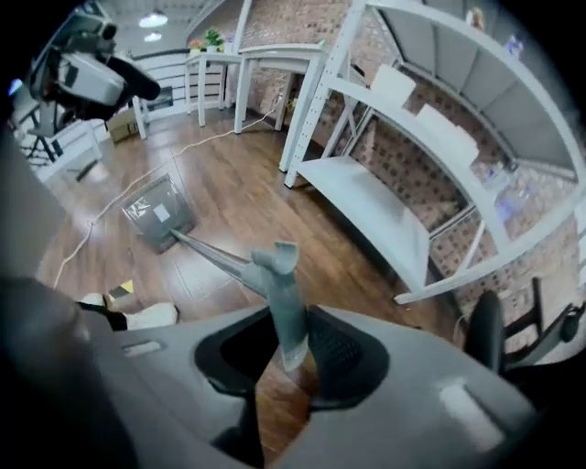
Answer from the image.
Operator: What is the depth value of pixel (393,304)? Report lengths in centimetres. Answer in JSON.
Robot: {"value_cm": 62.8}
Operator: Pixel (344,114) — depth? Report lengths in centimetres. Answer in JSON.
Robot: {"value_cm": 82.4}
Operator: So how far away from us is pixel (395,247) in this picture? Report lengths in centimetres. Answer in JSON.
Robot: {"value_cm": 57.3}
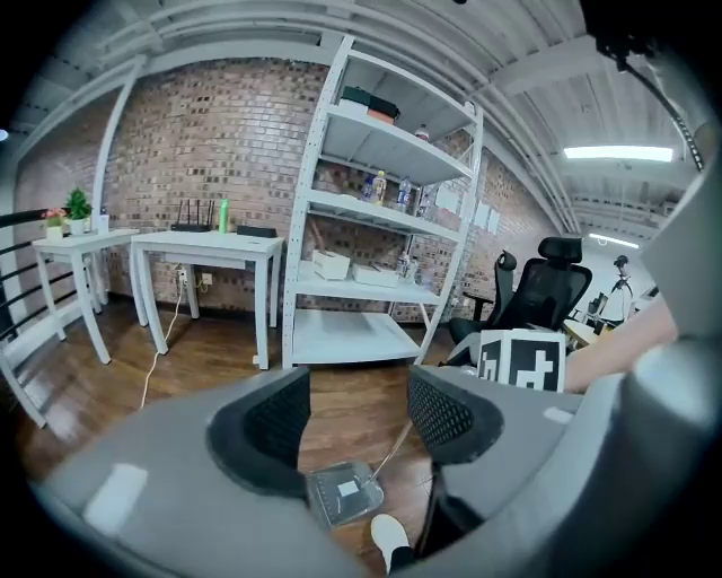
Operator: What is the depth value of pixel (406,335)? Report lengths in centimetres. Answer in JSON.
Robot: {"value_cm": 135.8}
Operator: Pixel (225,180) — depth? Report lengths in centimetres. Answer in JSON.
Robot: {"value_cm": 94.6}
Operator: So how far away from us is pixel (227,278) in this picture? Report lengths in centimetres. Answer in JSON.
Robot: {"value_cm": 118.1}
